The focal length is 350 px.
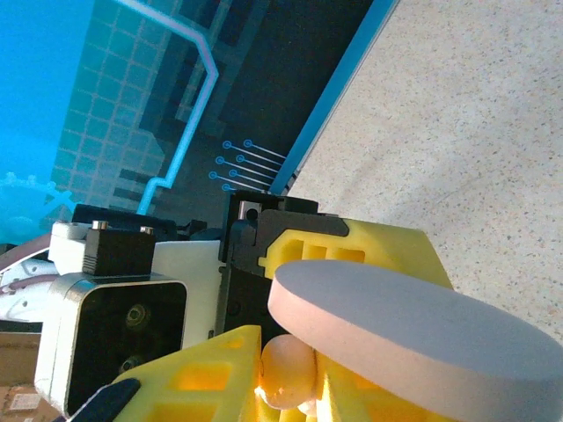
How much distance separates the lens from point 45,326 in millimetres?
109

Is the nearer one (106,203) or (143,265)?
(143,265)

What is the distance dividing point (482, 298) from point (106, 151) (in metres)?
0.627

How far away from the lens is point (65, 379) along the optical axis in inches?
3.94

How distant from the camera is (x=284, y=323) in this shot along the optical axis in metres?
0.075

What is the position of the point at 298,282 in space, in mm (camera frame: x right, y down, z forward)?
(4, 16, 79)

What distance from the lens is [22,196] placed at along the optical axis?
616 mm

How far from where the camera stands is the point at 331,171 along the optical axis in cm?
60.7

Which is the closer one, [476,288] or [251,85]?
[476,288]

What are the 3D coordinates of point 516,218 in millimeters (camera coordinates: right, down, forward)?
(238, 4, 347)

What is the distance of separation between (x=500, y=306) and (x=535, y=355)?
1.104ft

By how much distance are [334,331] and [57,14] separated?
24.65 inches

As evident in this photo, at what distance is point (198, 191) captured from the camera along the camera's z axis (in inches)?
28.98

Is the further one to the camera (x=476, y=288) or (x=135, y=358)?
(x=476, y=288)

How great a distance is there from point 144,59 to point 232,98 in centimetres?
16.3

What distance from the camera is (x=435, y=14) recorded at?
49.4cm

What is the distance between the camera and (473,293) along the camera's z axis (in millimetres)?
364

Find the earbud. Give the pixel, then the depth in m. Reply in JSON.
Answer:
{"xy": [288, 368], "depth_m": 0.084}
